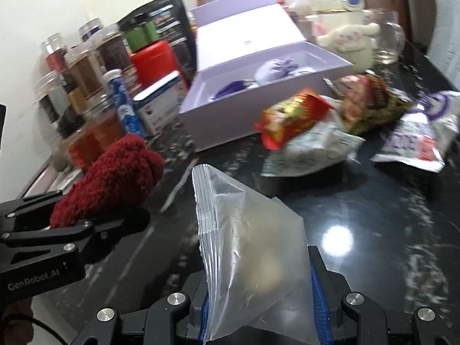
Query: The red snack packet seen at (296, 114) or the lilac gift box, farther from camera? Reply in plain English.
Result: The lilac gift box is further away.
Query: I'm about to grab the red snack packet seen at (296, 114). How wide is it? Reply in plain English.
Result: I'd say 0.032 m.
